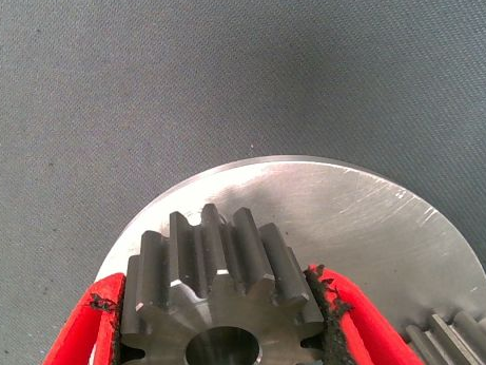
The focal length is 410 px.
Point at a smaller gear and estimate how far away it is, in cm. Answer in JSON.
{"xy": [215, 323], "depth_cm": 7.9}
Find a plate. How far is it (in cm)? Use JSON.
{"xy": [367, 212], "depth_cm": 12.5}
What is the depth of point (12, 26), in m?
0.128
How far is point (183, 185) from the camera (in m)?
0.126
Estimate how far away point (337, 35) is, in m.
0.122
